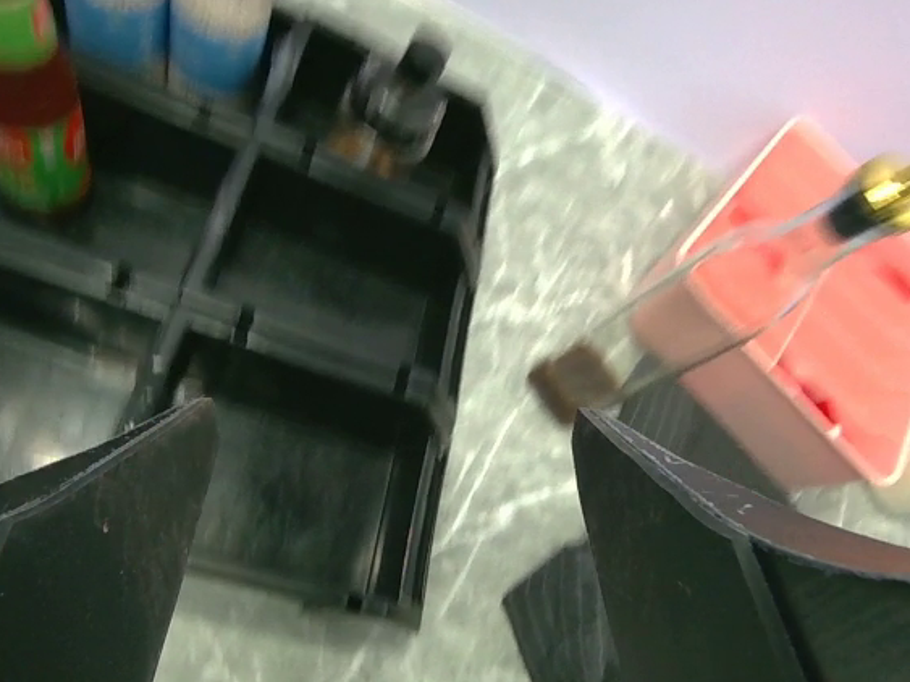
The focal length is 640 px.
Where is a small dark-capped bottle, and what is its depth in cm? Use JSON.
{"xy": [395, 104], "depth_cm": 37.9}
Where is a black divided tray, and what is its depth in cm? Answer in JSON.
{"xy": [257, 275], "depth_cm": 42.3}
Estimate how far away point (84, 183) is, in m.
0.38
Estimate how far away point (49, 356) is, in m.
0.36
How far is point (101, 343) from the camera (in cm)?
35.9
